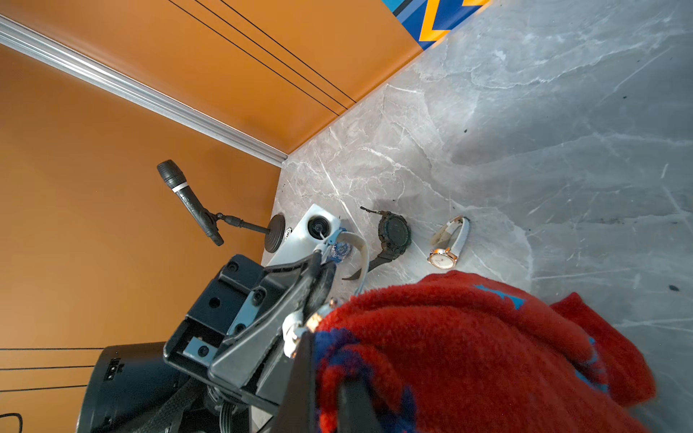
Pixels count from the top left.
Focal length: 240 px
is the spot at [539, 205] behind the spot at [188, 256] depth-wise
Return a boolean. false
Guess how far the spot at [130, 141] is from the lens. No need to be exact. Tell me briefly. About 0.68 m.
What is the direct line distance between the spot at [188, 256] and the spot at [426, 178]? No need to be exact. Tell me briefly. ~0.70 m
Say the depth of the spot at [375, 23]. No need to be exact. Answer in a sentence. Its depth is about 0.45 m.
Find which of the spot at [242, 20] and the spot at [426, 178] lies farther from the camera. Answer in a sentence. The spot at [242, 20] is further.
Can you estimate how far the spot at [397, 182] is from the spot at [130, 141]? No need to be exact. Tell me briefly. Just about 0.75 m.
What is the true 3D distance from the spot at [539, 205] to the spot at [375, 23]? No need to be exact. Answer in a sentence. It comes to 0.40 m.
